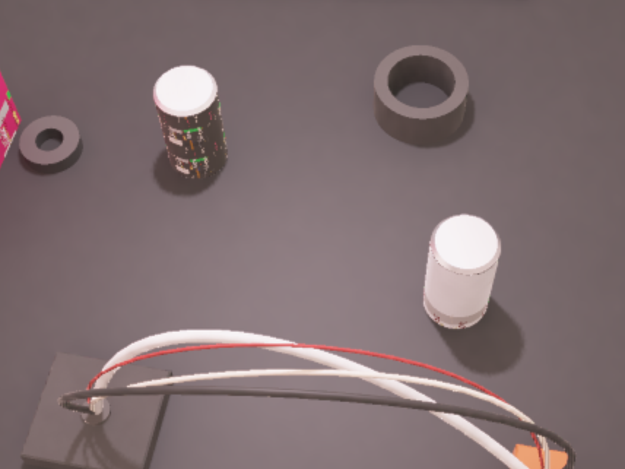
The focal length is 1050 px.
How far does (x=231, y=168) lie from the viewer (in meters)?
1.18

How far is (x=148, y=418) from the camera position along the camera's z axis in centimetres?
100.0

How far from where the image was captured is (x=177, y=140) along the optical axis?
3.644ft

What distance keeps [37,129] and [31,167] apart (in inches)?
1.75

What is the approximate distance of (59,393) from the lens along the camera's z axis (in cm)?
101.6

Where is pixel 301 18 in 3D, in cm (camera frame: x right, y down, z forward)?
(-1.4, -26.6, 129.3)

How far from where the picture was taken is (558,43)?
4.133 feet

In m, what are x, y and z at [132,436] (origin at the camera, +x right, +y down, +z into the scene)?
(-0.171, 0.191, 0.991)

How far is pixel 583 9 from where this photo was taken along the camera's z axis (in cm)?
128.6

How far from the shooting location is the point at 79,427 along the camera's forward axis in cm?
99.7

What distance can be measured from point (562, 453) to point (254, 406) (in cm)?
29.8

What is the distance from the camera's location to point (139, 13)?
1304 millimetres

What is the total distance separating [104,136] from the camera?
1.21 m

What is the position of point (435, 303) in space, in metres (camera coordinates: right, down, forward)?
(0.122, 0.068, 1.036)
